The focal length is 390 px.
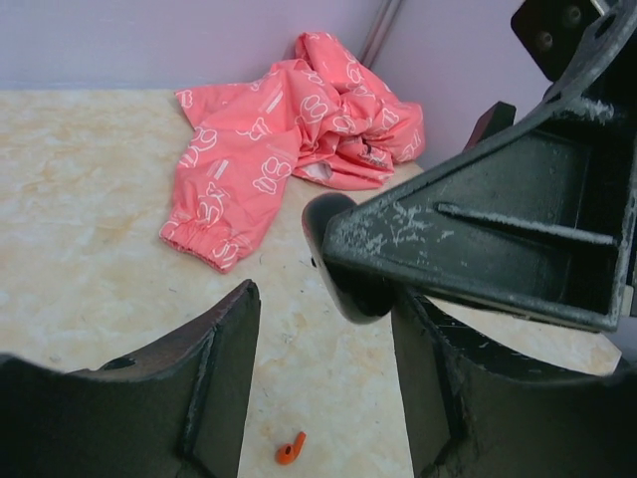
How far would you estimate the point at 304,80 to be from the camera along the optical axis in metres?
0.56

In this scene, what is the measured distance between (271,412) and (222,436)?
24.7 centimetres

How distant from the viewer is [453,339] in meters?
0.09

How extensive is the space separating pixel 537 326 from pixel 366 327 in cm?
27.7

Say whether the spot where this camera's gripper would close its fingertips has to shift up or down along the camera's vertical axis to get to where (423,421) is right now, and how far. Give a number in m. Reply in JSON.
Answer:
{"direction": "down", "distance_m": 0.026}

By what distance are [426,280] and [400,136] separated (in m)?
0.56

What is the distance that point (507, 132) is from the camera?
0.11 meters

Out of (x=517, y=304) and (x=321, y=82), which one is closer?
(x=517, y=304)

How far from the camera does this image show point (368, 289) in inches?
4.86

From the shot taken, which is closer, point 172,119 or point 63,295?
point 63,295

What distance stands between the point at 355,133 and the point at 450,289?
1.608 feet

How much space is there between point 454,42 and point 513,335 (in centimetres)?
50.7

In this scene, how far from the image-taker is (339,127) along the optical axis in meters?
0.55

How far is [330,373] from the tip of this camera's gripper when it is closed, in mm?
244

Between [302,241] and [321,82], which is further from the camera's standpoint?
[321,82]

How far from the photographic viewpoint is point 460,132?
2.342 feet

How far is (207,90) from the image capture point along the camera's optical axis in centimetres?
58.3

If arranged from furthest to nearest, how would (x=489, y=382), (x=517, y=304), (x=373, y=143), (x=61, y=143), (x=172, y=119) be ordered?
(x=373, y=143) > (x=172, y=119) > (x=61, y=143) > (x=517, y=304) > (x=489, y=382)

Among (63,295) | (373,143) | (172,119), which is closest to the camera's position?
(63,295)

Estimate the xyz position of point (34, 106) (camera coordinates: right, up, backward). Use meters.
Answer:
(-0.347, 0.160, -0.461)

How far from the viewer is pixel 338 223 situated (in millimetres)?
112

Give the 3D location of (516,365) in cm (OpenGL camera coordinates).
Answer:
(3.8, -2.5, -7.6)

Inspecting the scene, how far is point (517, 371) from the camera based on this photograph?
70 millimetres

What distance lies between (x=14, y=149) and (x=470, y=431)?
0.51 meters

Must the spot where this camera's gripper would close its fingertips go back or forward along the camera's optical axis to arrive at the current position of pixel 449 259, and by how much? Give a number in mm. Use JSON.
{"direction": "back", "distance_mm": 38}

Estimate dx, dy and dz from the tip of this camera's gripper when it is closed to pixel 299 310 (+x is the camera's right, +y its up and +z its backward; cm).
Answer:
(-2.6, -5.4, -25.5)

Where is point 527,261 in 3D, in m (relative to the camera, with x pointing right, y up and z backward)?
(0.059, -0.006, -0.112)
